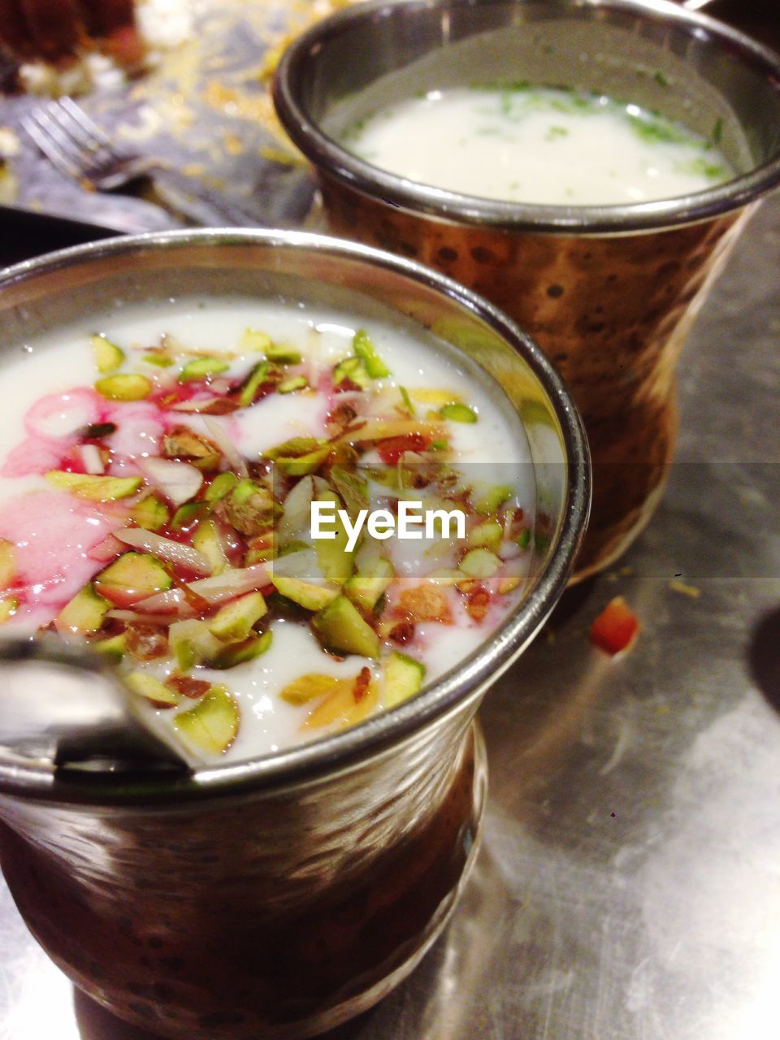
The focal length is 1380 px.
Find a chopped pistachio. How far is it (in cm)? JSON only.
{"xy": [95, 485], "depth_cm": 18.9}
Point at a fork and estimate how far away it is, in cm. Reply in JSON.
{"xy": [119, 166], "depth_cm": 33.5}
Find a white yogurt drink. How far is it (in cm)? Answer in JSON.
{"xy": [538, 145], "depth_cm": 26.9}
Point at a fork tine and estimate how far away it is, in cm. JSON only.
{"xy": [53, 143], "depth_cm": 35.0}
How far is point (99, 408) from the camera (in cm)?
20.1
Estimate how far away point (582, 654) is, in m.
0.247
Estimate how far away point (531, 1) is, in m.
0.268
